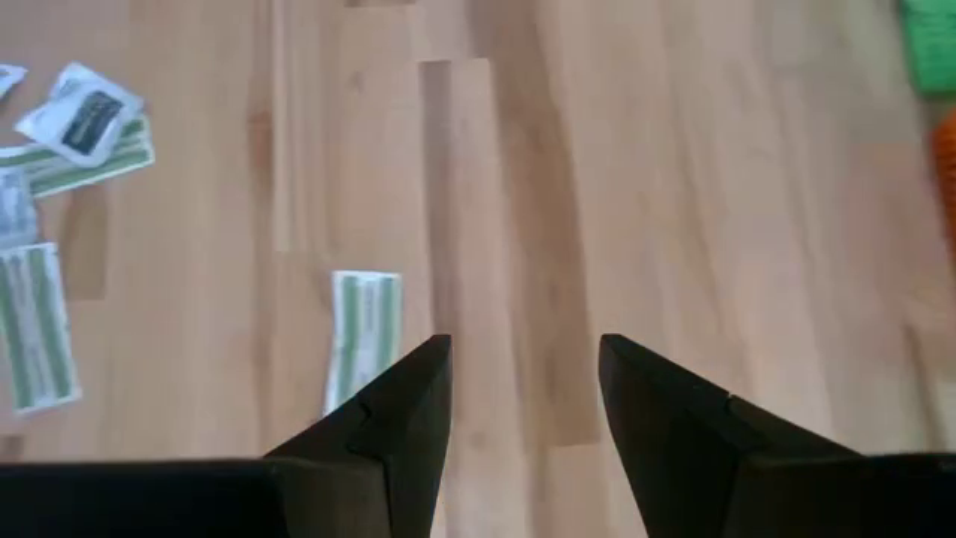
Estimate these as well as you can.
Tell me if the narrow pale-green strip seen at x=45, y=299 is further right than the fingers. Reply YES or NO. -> NO.
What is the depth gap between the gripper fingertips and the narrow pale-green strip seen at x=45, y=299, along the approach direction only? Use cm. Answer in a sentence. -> Moving straight along its axis, the tool tip reaches the level of the narrow pale-green strip seen at x=45, y=299 after 14.6 cm.
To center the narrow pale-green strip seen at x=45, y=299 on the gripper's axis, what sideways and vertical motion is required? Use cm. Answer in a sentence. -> The sideways and vertical offset from the gripper's axis to the narrow pale-green strip seen at x=45, y=299 is 25.6 cm to the left and 5.3 cm down.
